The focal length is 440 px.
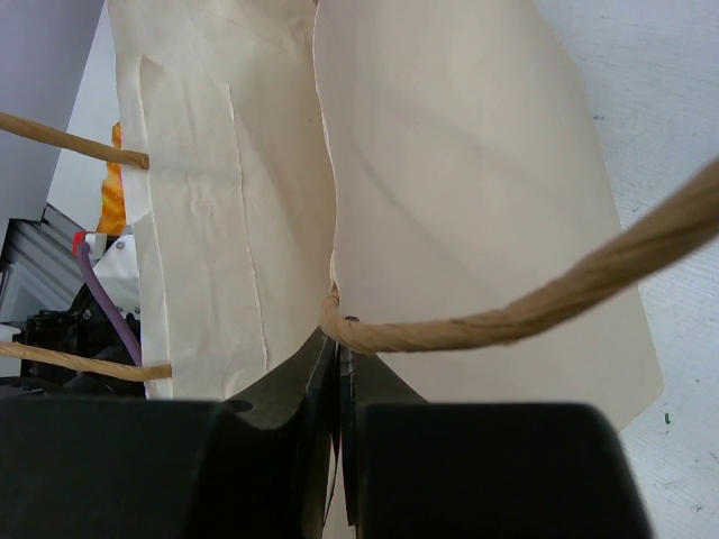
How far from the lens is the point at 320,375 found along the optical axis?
0.304 ft

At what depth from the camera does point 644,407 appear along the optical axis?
328 mm

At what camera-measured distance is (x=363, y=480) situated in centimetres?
3.1

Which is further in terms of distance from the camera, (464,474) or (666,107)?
(666,107)

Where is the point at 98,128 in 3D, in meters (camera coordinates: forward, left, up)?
(0.634, 0.381, 0.215)

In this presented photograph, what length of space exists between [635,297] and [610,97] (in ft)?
0.518

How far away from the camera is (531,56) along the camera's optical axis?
0.349m

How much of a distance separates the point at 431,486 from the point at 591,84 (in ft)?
1.325

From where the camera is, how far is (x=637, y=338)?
32.7cm

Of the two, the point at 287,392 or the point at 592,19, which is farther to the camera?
the point at 592,19

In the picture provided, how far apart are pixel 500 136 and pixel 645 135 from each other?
10.9 cm

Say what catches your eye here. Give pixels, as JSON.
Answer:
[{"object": "cord handle", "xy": [528, 309]}]

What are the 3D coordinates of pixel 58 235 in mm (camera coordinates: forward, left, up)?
(686, 474, 65)

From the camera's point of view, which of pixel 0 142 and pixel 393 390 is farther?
pixel 0 142

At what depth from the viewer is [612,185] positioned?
342 millimetres

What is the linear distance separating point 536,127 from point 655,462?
270 mm

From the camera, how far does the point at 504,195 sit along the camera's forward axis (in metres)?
0.338

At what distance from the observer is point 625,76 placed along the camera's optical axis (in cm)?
33.9
